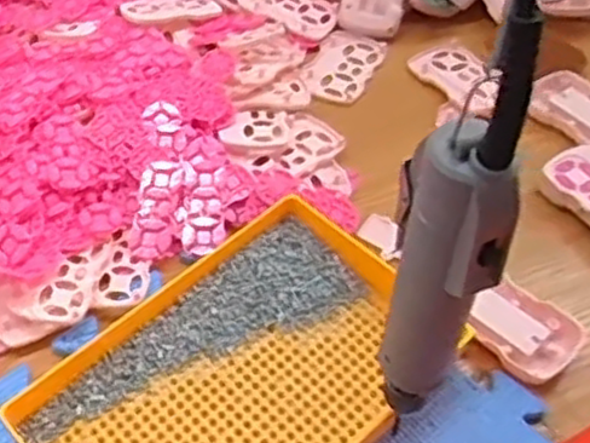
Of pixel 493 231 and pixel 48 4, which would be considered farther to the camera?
pixel 48 4

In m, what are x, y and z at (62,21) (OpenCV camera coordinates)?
(-0.210, -0.181, 0.698)

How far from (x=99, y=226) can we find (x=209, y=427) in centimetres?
16.5

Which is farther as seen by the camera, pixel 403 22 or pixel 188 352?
pixel 403 22

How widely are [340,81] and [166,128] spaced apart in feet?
0.57

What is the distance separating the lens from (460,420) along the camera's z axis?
523 millimetres

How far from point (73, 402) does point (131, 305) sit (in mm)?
82

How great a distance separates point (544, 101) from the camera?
0.71 metres

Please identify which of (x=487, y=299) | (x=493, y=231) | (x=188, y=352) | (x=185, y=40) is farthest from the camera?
(x=185, y=40)

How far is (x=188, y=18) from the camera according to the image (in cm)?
71.5

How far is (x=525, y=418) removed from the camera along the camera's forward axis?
0.53 m

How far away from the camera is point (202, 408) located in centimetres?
50.2

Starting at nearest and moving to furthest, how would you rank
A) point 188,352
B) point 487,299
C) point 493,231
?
point 493,231 < point 188,352 < point 487,299

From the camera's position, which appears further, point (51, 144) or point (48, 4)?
point (48, 4)

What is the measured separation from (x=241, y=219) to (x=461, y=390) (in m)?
0.18

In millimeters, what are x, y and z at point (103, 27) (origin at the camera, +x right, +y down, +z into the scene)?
(-170, -172, 693)

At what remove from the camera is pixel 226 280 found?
0.54 metres

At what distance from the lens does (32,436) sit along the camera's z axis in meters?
0.47

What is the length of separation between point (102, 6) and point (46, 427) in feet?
1.34

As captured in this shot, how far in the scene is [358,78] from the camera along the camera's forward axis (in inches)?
28.44

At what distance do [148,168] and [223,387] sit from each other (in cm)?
17.4

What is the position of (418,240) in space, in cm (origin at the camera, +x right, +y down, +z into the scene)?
(4.7, 0.7, 34.4)

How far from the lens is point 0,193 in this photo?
564 millimetres
